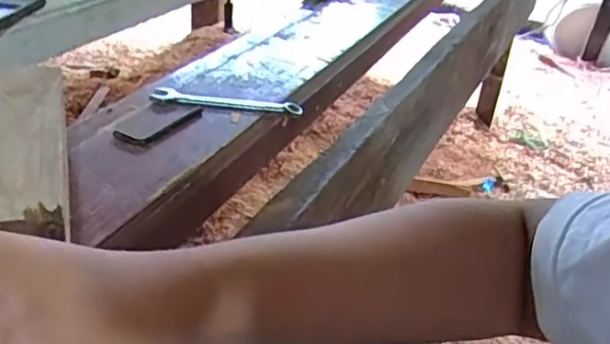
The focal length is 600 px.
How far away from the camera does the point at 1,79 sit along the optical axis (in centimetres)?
38.0

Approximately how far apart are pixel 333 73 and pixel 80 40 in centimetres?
36.7

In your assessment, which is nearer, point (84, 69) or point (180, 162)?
point (180, 162)

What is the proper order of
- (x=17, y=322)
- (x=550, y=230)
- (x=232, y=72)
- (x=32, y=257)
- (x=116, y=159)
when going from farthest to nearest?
(x=232, y=72) → (x=116, y=159) → (x=550, y=230) → (x=32, y=257) → (x=17, y=322)

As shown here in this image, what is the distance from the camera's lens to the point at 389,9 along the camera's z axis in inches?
34.94

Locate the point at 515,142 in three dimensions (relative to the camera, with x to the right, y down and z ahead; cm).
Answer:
(57.9, -8.2, 165.3)

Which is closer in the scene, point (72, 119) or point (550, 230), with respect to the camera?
point (550, 230)

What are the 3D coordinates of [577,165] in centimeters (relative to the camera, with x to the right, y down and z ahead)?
(72.6, -1.8, 160.4)

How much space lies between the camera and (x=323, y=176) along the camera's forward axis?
524mm

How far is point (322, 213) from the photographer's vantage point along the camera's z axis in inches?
21.19

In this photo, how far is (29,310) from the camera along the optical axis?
216mm

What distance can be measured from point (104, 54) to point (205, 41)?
47.1 centimetres

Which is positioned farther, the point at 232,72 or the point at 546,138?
the point at 546,138

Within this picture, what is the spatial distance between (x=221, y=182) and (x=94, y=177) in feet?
0.307

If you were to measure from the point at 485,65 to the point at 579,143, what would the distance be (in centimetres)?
81.5

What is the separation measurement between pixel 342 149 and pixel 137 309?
350 millimetres

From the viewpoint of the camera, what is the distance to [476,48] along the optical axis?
3.078 feet

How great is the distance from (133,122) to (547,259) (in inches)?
12.57

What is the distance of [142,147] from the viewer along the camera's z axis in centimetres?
44.5

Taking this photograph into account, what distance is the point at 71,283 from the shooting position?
0.230 meters

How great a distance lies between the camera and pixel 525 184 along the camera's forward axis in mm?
1499

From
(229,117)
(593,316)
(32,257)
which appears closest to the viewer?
(32,257)

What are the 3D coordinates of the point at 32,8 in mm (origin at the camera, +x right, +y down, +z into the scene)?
(-326, -195, 720)
